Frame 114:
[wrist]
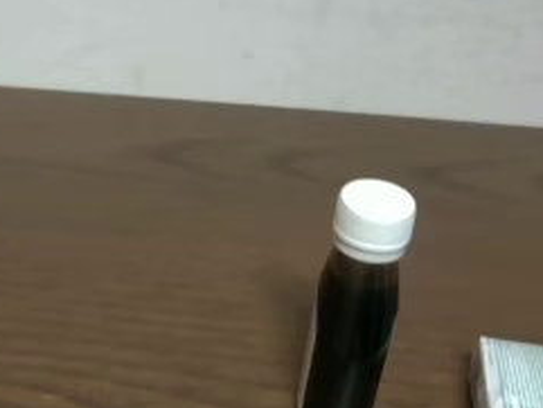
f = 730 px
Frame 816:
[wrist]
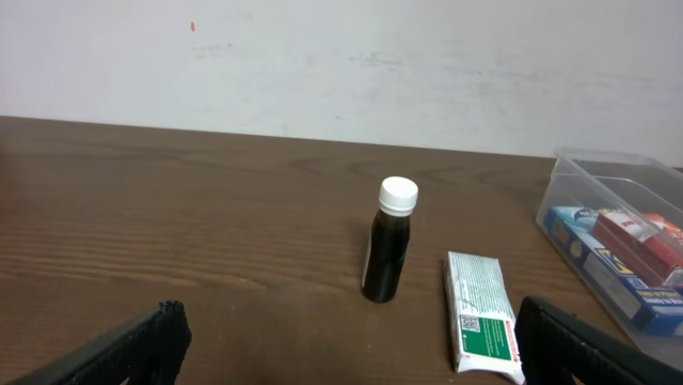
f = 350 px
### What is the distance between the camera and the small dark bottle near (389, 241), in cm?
28.3 cm

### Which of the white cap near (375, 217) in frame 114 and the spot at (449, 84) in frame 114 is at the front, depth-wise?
the white cap near (375, 217) in frame 114

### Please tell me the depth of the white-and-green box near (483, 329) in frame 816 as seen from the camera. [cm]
26.3 cm

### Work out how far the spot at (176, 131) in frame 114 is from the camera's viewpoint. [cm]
56.2 cm

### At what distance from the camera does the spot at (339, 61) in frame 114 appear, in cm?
59.8 cm

